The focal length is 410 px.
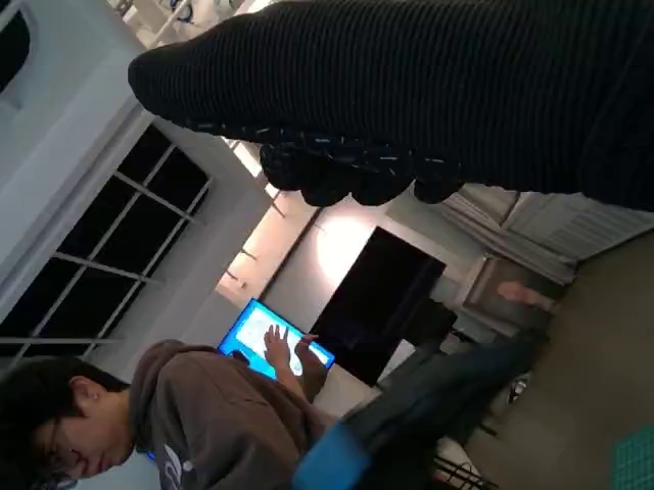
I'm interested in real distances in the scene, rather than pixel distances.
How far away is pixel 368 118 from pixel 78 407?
728mm

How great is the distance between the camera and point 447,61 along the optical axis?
65 millimetres

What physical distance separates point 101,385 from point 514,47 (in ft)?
2.54

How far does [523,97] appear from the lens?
0.202 ft

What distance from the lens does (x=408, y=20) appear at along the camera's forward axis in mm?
67

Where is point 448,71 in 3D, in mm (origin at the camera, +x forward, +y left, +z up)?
(65, -19, 27)

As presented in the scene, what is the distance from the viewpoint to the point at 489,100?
64 millimetres

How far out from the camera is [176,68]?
0.08 m

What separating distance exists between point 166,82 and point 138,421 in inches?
26.02

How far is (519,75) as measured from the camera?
0.06m

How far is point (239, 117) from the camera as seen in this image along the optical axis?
82mm

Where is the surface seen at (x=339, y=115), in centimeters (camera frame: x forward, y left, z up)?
(7.4, -0.3, 2.3)

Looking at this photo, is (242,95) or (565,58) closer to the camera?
(565,58)

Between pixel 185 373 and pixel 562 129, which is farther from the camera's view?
pixel 185 373

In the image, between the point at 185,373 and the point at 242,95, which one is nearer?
the point at 242,95

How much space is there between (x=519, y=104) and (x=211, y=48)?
5.8 cm

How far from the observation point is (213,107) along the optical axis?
3.27 inches
